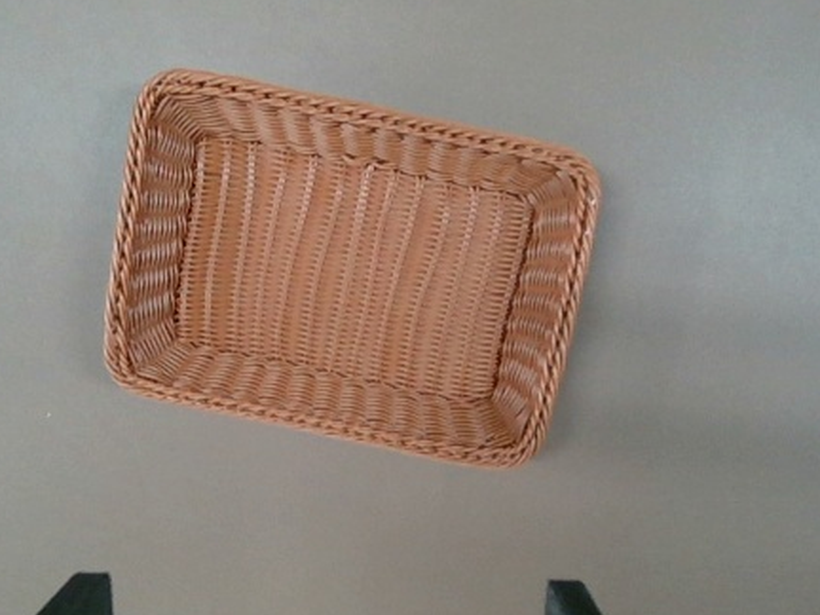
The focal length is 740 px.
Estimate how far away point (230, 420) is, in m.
0.63
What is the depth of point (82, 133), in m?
0.60
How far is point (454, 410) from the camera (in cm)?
60.7
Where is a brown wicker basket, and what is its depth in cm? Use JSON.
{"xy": [346, 268], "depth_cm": 60.4}
